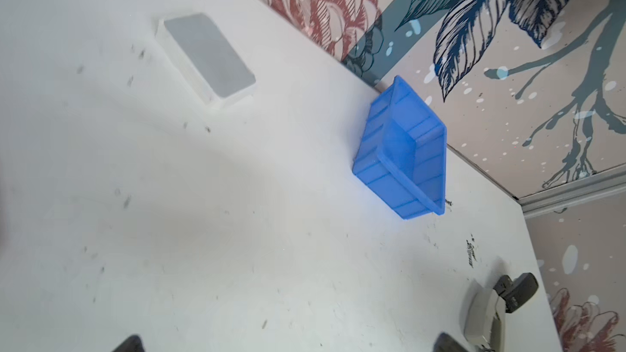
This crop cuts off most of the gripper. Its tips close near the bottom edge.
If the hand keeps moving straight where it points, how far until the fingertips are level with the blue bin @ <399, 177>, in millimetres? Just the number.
285
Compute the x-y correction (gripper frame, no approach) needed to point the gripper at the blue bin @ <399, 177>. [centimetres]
right 15.0; down 8.2
